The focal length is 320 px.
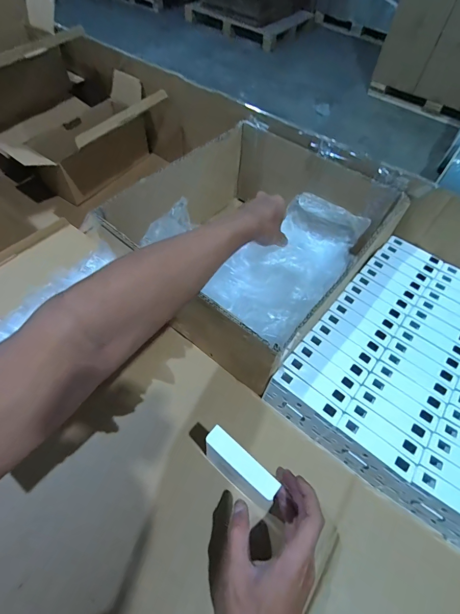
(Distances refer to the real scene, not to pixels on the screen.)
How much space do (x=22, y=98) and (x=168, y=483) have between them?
753mm

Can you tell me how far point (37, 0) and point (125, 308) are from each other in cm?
73.6

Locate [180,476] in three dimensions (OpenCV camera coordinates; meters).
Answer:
(-0.060, 0.206, 0.383)

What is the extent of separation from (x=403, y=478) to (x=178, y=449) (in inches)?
10.01

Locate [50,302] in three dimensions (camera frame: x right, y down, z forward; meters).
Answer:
(-0.129, -0.003, 0.228)

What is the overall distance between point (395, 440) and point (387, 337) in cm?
12.5

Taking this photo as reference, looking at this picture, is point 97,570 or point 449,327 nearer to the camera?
point 97,570

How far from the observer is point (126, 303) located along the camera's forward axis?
251 mm

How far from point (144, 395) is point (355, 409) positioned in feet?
0.889

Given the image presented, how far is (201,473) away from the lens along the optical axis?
1.259 ft

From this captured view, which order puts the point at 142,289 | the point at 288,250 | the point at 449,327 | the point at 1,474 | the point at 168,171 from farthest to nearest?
the point at 288,250 > the point at 168,171 > the point at 449,327 > the point at 142,289 > the point at 1,474

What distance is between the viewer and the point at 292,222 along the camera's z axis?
0.585 m

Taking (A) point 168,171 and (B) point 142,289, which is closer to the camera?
(B) point 142,289

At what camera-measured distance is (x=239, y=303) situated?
1.245 ft

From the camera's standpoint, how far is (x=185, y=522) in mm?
359

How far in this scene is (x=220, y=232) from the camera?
352 millimetres

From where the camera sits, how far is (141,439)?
40.4 centimetres

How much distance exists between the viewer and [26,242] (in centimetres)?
44.1

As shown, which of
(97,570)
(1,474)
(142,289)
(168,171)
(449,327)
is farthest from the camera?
(168,171)

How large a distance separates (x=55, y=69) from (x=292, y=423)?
80.0 centimetres

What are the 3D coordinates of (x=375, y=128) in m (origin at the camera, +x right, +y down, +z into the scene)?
(1.052, -1.287, 2.285)

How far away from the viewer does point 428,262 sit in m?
0.479
